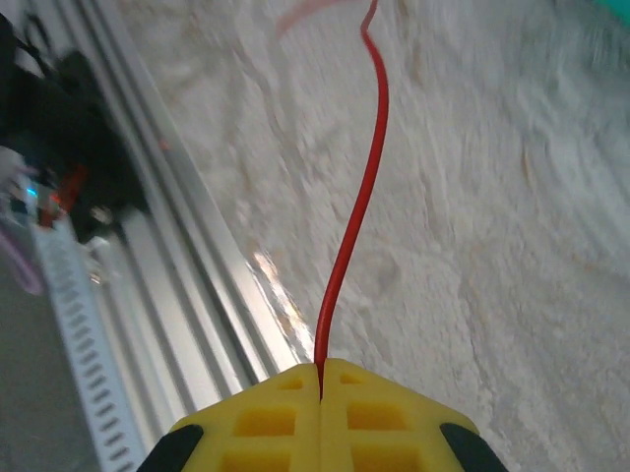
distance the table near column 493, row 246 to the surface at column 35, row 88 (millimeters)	330
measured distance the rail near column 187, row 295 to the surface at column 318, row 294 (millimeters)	100
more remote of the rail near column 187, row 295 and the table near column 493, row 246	rail
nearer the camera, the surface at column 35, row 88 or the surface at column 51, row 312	surface at column 35, row 88
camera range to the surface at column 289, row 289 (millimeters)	255
